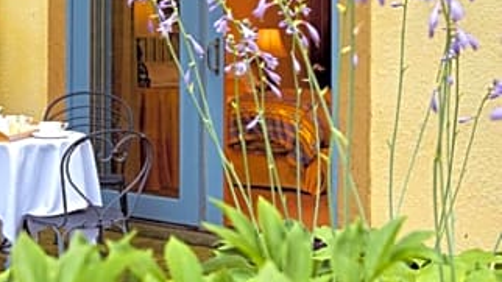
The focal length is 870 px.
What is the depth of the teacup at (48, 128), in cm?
405.7
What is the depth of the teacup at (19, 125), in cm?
402.0
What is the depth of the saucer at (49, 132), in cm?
394.2
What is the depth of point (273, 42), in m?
7.88
